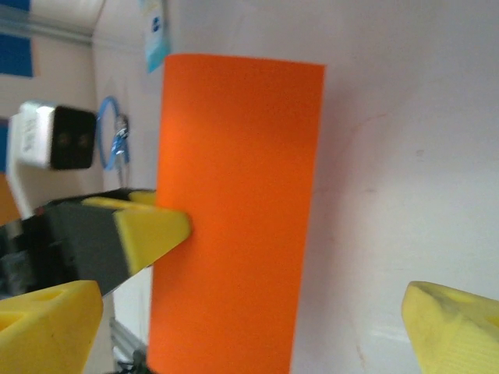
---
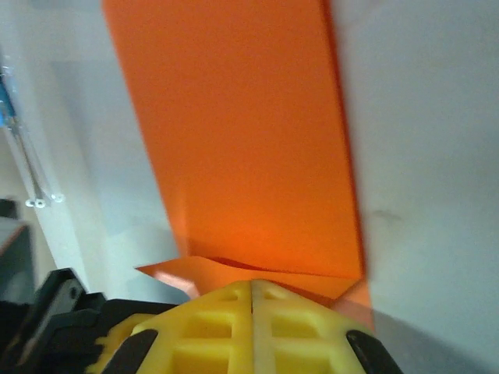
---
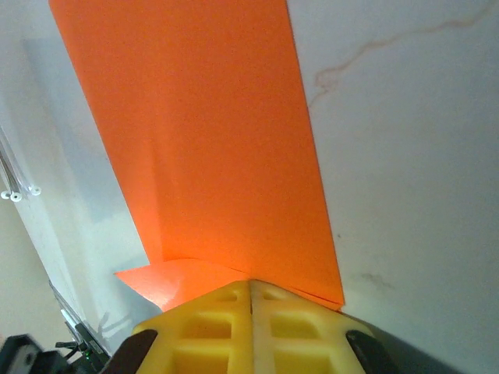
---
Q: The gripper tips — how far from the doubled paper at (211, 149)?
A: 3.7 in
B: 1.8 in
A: B
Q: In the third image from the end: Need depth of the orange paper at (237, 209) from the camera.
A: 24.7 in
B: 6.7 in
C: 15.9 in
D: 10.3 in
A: B
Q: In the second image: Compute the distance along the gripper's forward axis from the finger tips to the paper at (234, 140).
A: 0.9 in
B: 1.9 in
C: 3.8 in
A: A
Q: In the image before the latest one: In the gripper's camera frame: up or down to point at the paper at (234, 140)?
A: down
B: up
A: B
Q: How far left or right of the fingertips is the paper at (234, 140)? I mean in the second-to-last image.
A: left: 0.2 in
